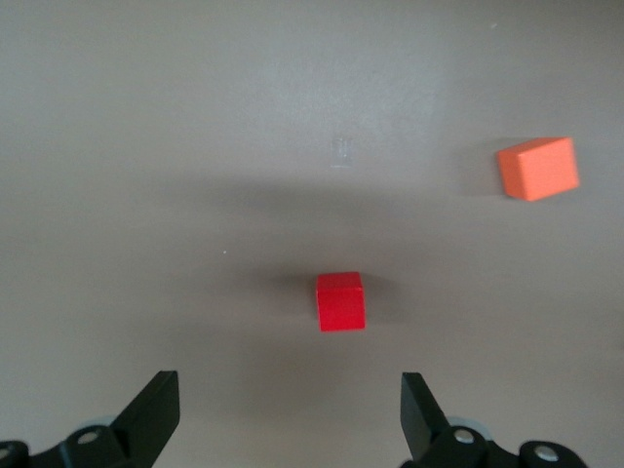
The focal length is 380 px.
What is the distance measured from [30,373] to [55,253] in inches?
6.94

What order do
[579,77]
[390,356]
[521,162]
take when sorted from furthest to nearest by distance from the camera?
[390,356] > [579,77] > [521,162]

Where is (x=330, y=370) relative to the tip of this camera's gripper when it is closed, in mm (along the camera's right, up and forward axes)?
(29, -104, 310)

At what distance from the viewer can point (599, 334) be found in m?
0.45

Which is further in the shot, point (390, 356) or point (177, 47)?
point (390, 356)

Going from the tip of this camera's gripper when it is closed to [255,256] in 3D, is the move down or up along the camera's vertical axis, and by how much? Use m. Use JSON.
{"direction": "up", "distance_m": 0.041}

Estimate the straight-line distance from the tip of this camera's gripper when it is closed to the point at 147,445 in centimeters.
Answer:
6.1

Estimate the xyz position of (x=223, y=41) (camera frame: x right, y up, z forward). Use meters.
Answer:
(-0.093, 0.200, 0.381)

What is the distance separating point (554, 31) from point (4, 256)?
65.4cm

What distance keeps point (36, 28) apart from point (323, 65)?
294mm

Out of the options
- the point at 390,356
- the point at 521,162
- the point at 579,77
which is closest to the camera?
the point at 521,162

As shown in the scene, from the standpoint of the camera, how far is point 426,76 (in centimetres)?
38.4

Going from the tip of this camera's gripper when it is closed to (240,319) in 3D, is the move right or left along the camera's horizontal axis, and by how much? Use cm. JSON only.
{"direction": "left", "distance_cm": 8.1}

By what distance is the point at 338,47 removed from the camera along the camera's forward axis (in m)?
0.38

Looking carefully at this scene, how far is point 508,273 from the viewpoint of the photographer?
17.15 inches

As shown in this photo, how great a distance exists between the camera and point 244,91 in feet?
1.29

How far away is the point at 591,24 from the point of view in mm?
368

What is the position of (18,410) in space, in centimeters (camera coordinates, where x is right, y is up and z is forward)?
(-39.8, -23.2, 50.4)

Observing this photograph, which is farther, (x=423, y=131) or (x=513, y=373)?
(x=513, y=373)

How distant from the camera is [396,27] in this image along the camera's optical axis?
37.3 cm

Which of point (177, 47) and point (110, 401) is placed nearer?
point (177, 47)

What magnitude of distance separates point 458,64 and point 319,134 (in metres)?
0.16

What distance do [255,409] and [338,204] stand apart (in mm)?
292

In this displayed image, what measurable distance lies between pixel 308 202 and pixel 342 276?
92 millimetres

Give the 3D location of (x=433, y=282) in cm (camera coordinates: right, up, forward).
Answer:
(13.8, -5.1, 44.1)

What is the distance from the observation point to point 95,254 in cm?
44.4

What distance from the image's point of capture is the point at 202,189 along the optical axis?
42.0cm
